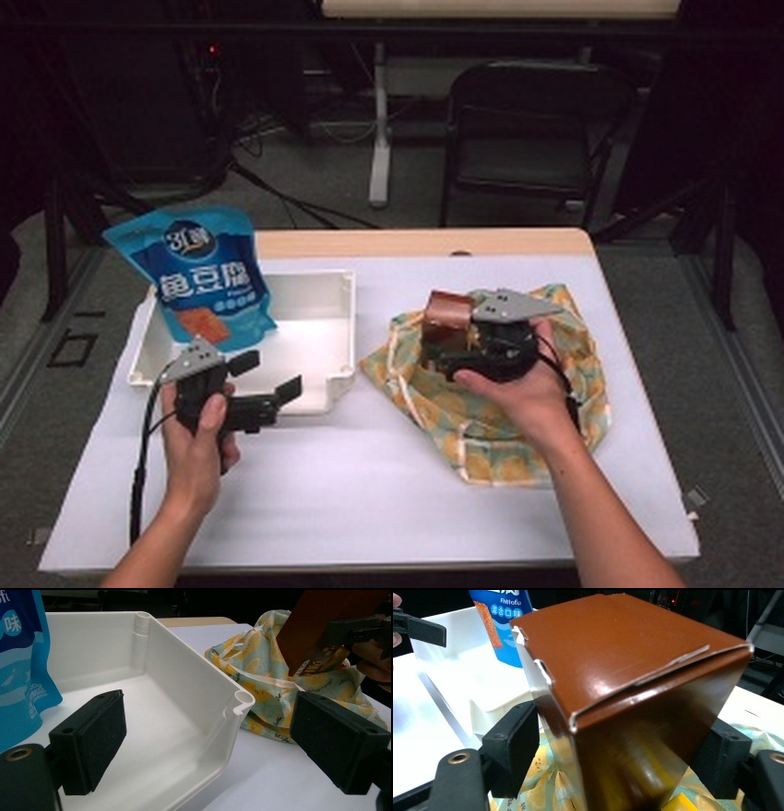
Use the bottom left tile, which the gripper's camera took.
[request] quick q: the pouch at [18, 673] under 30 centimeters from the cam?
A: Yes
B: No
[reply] A
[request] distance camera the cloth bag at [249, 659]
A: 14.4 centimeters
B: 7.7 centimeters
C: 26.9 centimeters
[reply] C
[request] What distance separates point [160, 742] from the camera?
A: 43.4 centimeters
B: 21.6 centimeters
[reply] B
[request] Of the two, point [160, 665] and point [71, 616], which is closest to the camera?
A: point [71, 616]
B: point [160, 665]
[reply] A
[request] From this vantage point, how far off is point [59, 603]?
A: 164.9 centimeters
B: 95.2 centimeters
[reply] A
